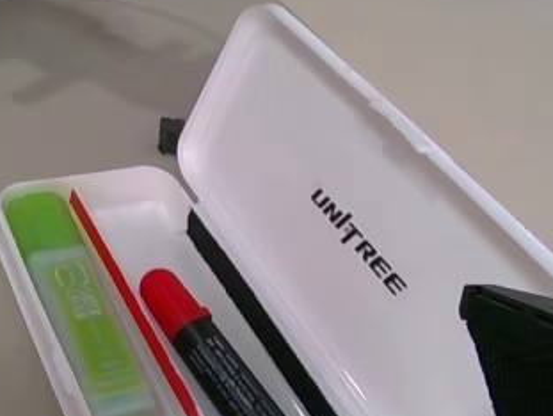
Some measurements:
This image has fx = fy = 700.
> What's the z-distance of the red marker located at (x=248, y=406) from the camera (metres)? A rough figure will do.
0.25 metres.
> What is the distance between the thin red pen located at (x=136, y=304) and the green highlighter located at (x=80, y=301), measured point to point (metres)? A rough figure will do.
0.02 metres.
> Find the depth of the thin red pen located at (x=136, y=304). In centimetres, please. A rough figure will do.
27 centimetres.
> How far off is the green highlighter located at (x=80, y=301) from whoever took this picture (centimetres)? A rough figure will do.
26 centimetres.
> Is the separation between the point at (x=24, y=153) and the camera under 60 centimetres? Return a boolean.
True
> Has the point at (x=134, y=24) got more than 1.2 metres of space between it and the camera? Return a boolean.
False
